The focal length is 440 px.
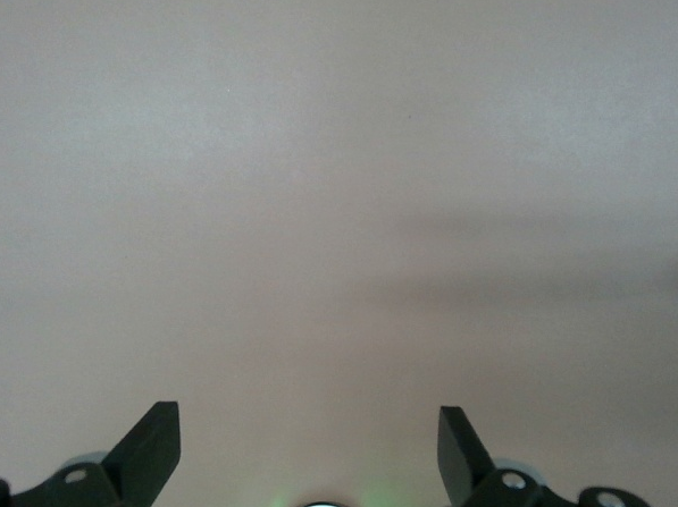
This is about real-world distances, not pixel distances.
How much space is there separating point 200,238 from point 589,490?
58.2 centimetres

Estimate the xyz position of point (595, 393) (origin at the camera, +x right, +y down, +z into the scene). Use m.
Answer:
(0.402, 0.219, 0.681)

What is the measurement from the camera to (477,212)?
62.0cm

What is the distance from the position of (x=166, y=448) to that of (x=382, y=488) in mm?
665

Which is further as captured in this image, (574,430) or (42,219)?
(574,430)

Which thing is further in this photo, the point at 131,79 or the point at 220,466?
the point at 220,466

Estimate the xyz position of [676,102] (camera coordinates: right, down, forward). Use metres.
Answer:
(0.455, -0.204, 0.595)

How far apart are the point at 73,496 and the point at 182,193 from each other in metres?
0.55

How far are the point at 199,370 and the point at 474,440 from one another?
604mm

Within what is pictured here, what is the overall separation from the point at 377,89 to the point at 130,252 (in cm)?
41.1

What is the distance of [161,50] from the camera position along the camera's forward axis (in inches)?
22.39

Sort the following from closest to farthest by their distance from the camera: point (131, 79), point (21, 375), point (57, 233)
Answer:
point (131, 79) < point (57, 233) < point (21, 375)

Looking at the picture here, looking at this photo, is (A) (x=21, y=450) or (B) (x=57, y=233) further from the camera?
(A) (x=21, y=450)

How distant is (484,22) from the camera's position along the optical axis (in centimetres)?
57.0

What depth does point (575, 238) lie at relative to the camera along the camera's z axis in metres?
0.63

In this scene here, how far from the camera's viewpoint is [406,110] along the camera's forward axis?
590 millimetres

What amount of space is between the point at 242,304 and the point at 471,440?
54.8cm

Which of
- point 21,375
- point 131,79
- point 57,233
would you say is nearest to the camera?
point 131,79

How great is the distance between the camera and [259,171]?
60.2cm

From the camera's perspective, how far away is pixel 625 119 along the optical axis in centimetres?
59.8

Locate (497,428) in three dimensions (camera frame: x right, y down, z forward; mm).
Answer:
(252, 277, 689)

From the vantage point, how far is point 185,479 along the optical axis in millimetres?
697

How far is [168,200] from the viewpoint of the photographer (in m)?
0.61
